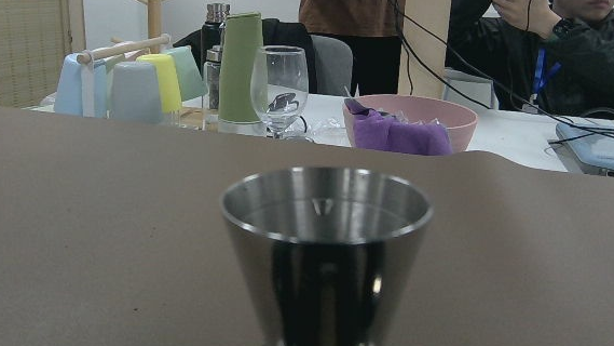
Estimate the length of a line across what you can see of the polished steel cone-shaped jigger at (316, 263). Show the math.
True size ≈ 4.8 cm
Edge pixels: (240, 263), (411, 263)
Size in pixels = 411 - 240 = 171 px
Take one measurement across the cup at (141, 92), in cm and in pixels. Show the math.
True size ≈ 6.2 cm
Edge pixels: (112, 89), (158, 94)
Size in pixels = √((158 - 112)² + (94 - 89)²) = 46 px
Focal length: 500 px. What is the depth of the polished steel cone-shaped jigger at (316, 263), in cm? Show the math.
Depth = focal length × true size / size in pixels = 500 × 4.8 / 171 = 14.0 cm
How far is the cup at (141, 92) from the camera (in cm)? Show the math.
Depth = focal length × true size / size in pixels = 500 × 6.2 / 46 = 67.4 cm
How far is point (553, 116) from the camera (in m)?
1.133
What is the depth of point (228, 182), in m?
0.455
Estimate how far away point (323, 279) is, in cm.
12.9
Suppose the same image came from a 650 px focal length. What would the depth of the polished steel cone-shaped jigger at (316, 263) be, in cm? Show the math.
Depth = focal length × true size / size in pixels = 650 × 4.8 / 171 = 18.2 cm
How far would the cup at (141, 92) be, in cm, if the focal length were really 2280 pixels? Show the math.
Depth = focal length × true size / size in pixels = 2280 × 6.2 / 46 = 307.3 cm
